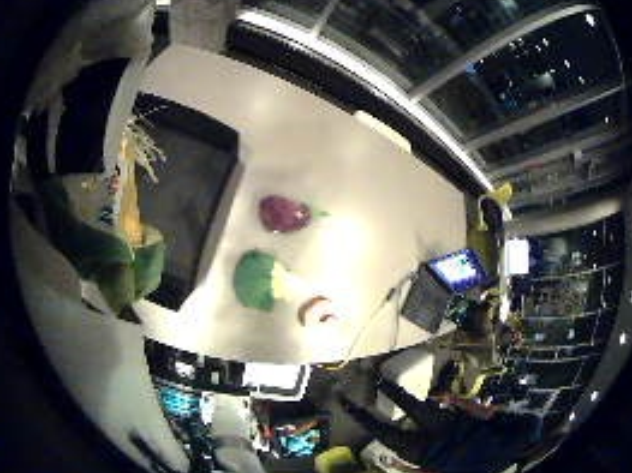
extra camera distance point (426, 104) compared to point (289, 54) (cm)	59.1
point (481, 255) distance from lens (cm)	106.5
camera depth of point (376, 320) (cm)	64.2
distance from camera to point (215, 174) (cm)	43.8
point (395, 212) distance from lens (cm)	70.6
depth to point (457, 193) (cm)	96.9
